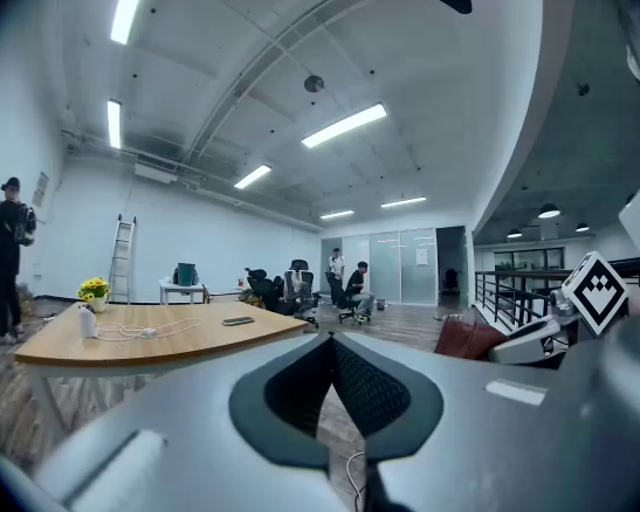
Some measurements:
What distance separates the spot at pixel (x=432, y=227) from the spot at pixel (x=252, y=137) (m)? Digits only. 5.16
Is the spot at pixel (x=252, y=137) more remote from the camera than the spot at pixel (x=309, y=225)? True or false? false
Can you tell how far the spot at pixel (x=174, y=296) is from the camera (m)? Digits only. 3.41
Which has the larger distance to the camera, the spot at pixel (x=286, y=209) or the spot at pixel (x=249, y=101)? spot at pixel (x=286, y=209)
